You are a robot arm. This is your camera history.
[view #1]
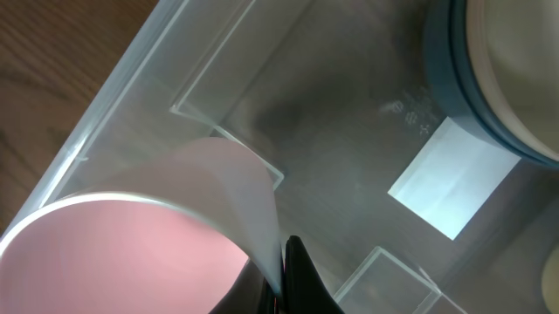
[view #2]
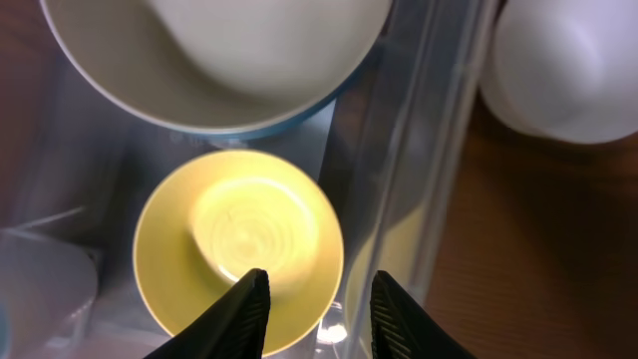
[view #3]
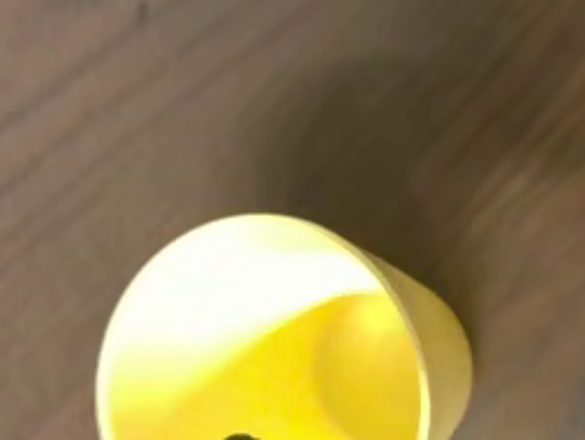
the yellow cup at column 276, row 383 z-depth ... 22.5 cm.
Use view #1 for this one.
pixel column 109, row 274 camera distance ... 11.0 cm.
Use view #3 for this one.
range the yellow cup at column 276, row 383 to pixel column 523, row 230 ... 8.7 cm.
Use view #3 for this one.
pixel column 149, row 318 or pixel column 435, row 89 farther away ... Pixel column 435, row 89.
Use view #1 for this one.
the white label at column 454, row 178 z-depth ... 23.4 cm.
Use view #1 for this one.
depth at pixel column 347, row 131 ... 23.0 cm.
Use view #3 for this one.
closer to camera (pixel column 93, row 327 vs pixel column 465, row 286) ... Pixel column 465, row 286.
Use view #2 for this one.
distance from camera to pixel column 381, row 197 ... 24.9 cm.
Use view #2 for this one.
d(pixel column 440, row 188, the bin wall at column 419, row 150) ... 3.4 cm.
